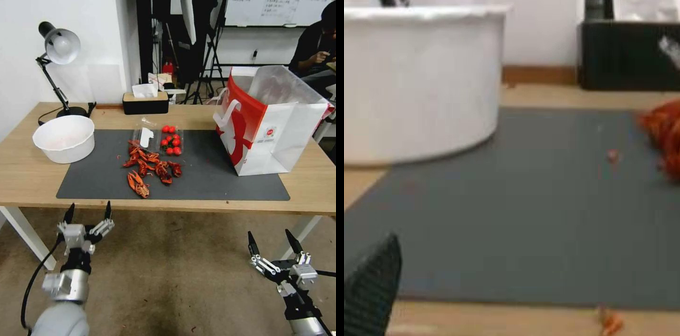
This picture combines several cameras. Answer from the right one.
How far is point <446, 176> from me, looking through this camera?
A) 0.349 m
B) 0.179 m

A

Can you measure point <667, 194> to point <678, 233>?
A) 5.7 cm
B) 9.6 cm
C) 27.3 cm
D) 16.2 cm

A

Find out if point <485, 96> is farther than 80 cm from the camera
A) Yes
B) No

B

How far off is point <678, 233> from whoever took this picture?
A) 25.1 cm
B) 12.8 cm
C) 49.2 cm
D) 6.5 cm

A

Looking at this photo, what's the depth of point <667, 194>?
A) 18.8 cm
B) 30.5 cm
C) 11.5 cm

B

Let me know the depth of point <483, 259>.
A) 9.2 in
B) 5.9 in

A

